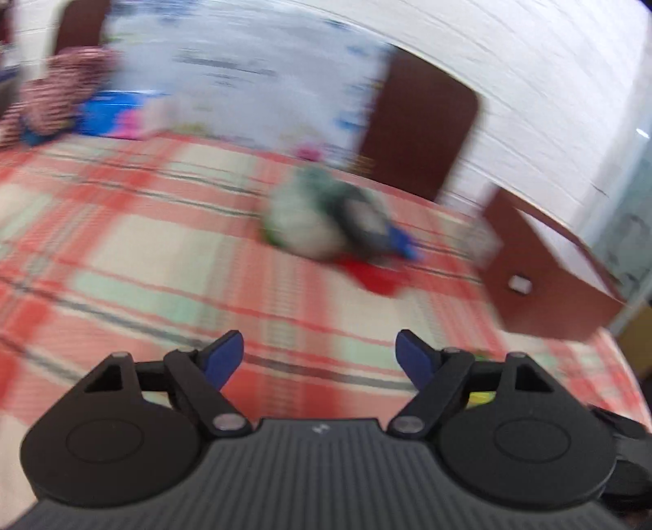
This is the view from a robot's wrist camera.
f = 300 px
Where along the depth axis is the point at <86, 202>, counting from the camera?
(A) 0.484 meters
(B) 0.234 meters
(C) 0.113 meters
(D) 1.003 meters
B
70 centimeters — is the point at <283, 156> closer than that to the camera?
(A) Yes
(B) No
A
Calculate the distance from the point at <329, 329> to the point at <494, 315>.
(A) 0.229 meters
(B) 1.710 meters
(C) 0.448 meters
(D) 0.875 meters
A
